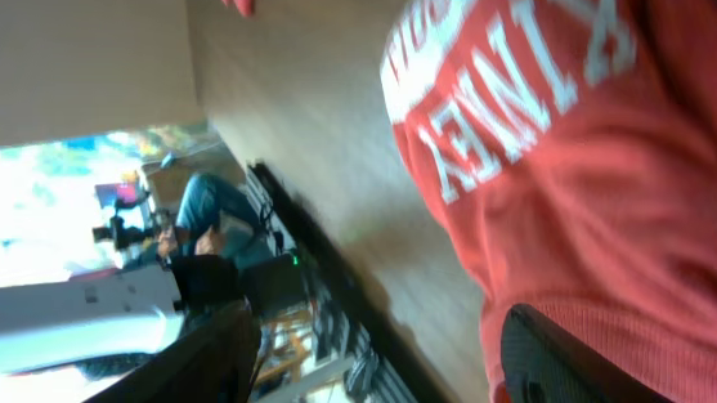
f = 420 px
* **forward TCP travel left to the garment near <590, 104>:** 7 centimetres
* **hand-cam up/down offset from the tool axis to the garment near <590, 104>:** 3 centimetres up
